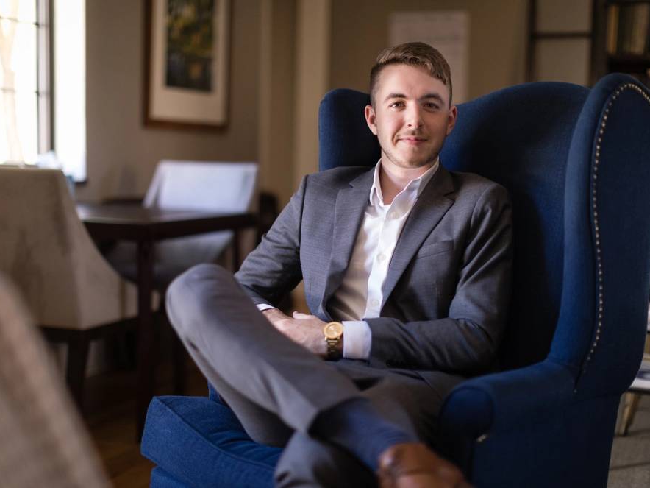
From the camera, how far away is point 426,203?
1.76 metres

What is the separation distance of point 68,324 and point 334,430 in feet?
5.65

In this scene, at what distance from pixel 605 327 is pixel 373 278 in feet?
1.55

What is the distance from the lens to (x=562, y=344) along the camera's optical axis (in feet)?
5.13

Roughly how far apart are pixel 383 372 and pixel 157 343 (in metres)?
2.54

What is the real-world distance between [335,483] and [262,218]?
3.68 metres

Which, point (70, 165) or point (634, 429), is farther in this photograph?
point (70, 165)

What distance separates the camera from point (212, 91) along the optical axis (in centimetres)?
483

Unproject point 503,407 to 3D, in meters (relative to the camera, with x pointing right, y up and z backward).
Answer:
(0.29, -0.26, -1.38)

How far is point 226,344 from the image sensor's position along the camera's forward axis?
4.52 feet

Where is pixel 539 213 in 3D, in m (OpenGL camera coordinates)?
(0.45, 0.06, -1.79)

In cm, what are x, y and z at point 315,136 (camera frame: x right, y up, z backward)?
(-7, 71, -568)

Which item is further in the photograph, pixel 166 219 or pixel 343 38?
pixel 343 38

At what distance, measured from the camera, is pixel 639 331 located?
64.8 inches

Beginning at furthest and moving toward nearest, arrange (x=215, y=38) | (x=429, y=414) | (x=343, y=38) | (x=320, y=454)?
(x=343, y=38)
(x=215, y=38)
(x=429, y=414)
(x=320, y=454)

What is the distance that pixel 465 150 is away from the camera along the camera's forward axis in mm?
1959

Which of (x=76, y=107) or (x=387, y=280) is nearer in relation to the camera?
(x=387, y=280)

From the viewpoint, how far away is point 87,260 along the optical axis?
2.78 metres

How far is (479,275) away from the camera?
5.46ft

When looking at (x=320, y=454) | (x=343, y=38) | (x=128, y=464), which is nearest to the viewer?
(x=320, y=454)

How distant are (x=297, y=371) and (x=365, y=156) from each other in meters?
0.86

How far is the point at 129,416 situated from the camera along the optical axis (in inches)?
125

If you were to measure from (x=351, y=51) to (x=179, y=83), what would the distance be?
2067 mm
